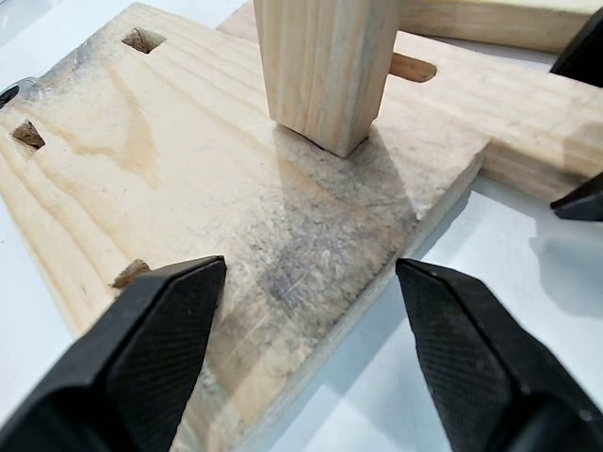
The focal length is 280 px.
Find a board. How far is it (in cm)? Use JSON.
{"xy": [143, 153], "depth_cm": 13.3}
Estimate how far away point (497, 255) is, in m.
0.11
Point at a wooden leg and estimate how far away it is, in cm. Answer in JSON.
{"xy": [325, 47], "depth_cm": 8.6}
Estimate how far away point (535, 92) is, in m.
0.12
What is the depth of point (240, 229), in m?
0.10
